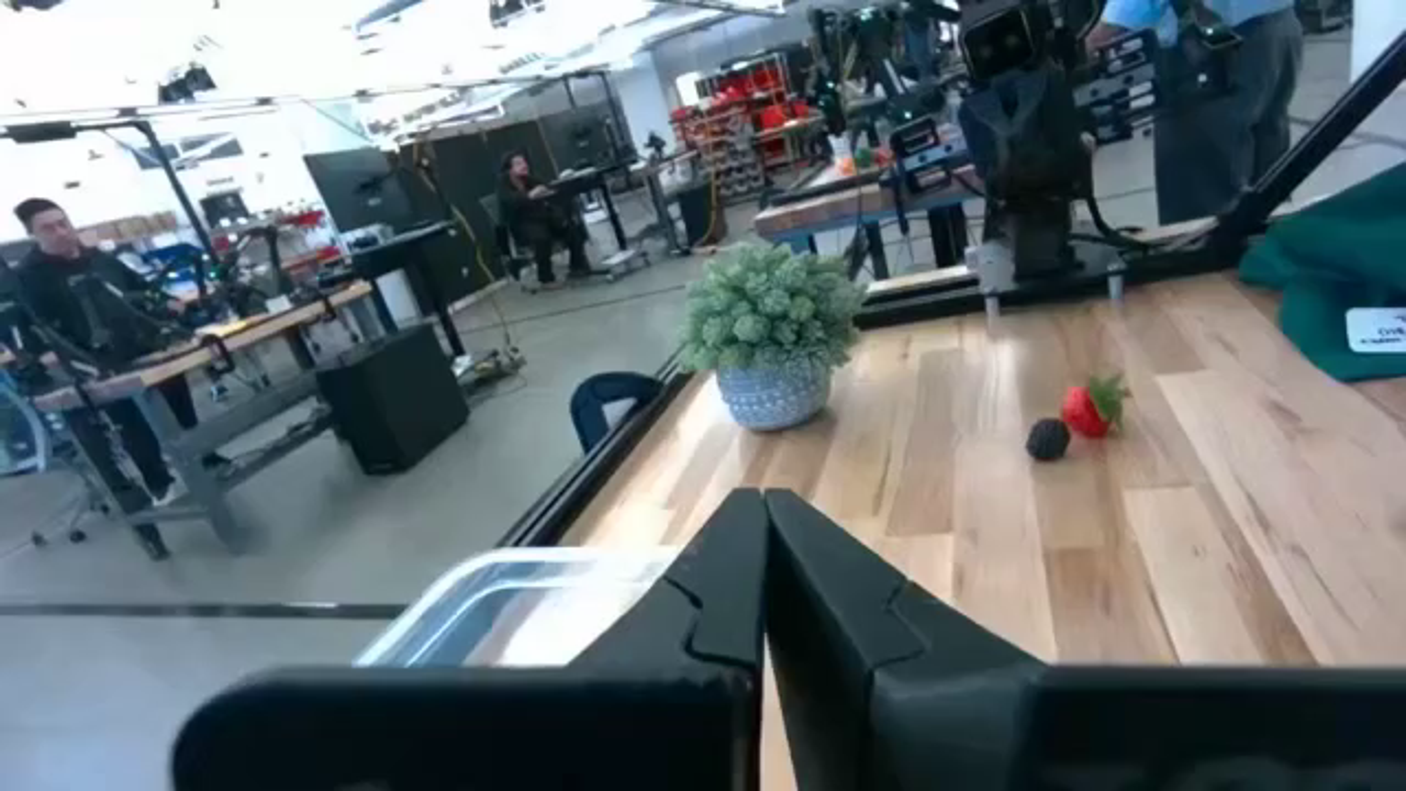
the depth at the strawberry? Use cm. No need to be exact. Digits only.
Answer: 43
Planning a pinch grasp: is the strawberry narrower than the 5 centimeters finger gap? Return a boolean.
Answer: true
